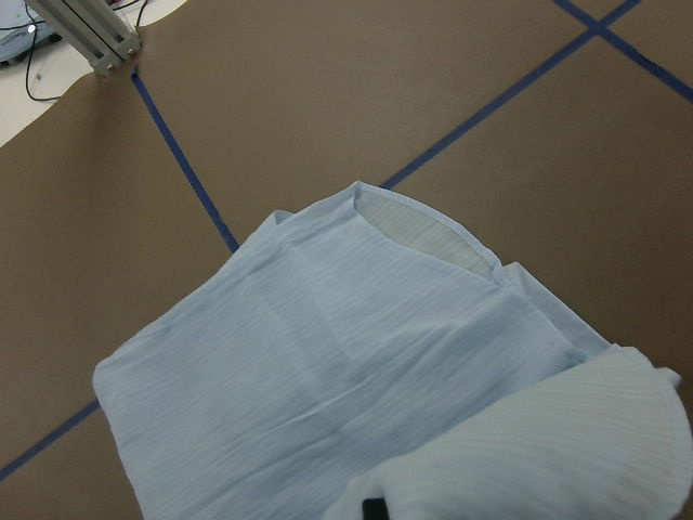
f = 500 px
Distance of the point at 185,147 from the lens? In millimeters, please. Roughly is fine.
558
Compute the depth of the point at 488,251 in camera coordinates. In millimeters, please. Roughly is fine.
409
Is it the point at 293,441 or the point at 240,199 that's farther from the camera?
point at 240,199
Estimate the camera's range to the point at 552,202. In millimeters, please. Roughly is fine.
411
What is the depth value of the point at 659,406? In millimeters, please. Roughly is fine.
228
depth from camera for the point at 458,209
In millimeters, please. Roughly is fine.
433
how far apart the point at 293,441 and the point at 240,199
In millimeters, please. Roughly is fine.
242
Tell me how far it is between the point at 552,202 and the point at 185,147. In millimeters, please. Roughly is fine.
386
